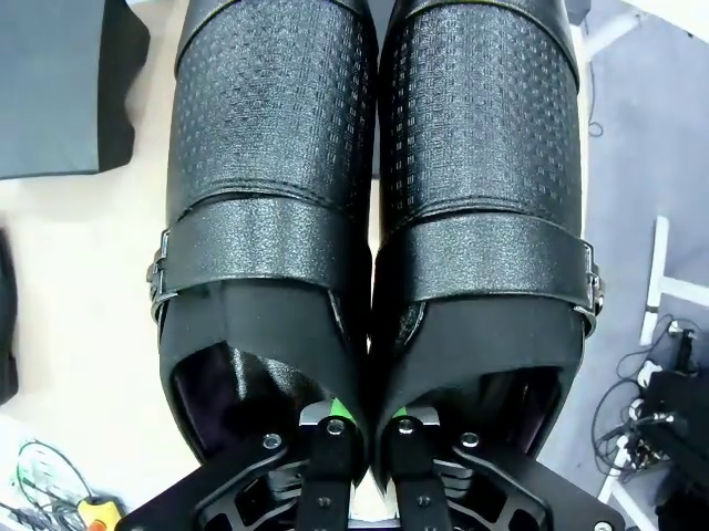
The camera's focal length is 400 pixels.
What's the distance to the spot at (x=37, y=383) from the camera position (centimeters)?
About 43.0 centimeters.
Distance of the spot at (x=619, y=331) from the lens (centimeters)?
Maybe 123.4 centimeters.
Of the spot at (x=643, y=224) and the spot at (x=447, y=51), which has the smaller depth?
The spot at (x=447, y=51) is closer to the camera.
I need to know which is nearer the camera, the spot at (x=48, y=113) or the spot at (x=627, y=155).
The spot at (x=48, y=113) is in front.
